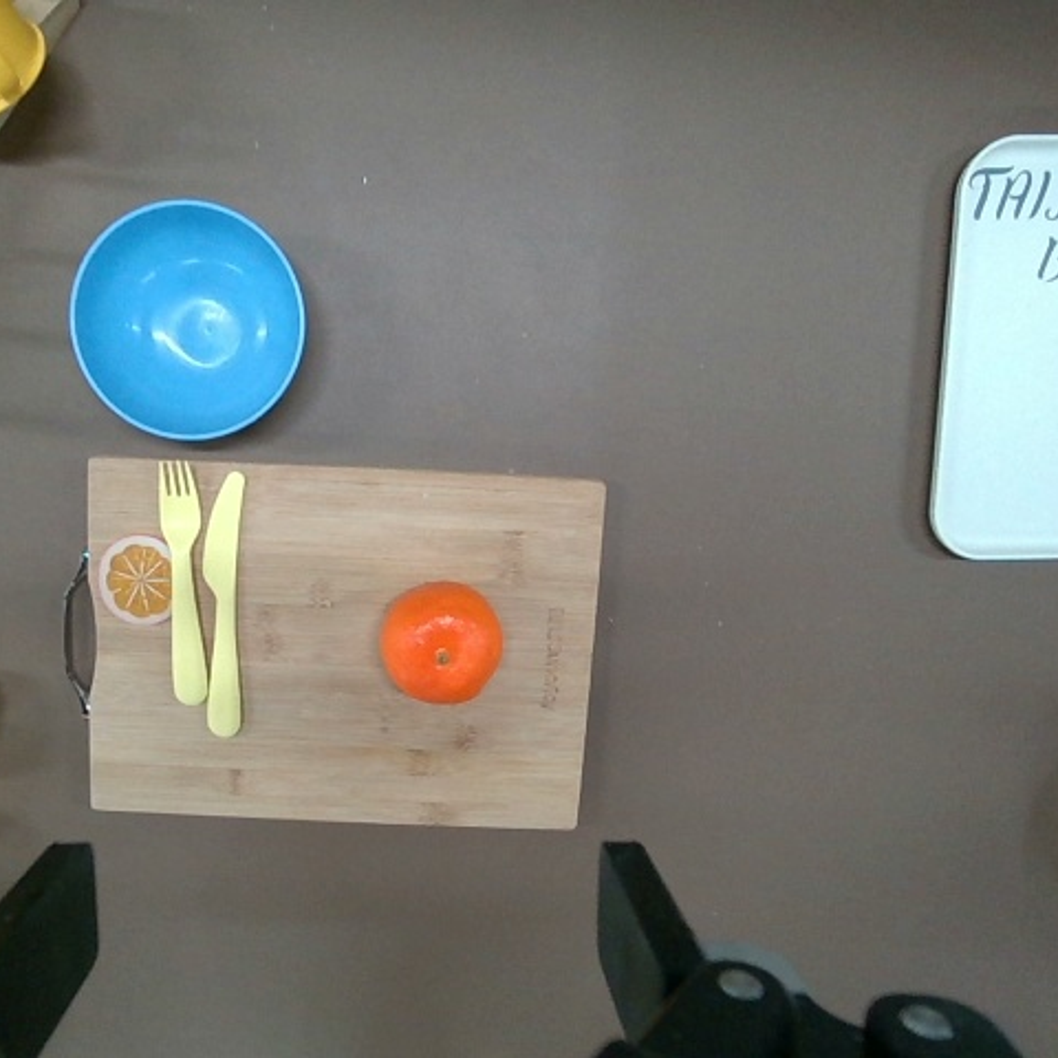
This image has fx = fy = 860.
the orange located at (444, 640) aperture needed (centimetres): 7
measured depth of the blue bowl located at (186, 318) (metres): 0.52
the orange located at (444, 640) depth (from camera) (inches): 20
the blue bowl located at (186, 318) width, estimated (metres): 0.13
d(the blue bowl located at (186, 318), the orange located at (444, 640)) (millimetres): 251
